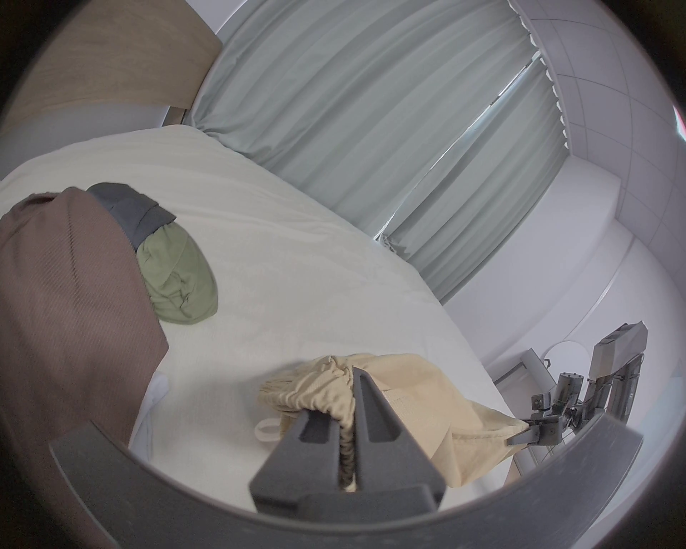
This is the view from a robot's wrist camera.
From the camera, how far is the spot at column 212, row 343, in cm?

17.9

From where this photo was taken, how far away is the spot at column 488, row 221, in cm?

144.8

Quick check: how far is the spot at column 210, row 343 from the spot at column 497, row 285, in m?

2.361

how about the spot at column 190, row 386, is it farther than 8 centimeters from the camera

Yes.

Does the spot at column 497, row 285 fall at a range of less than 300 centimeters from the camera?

Yes.

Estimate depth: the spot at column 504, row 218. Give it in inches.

57.4

